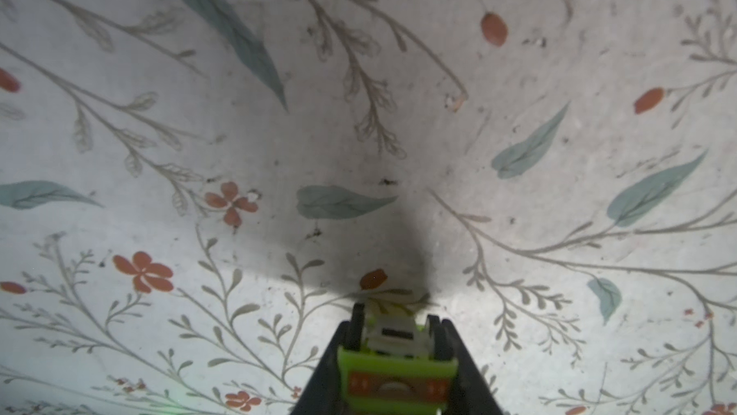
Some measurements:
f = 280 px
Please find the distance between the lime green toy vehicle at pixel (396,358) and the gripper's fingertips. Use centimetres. roughly 2.1cm
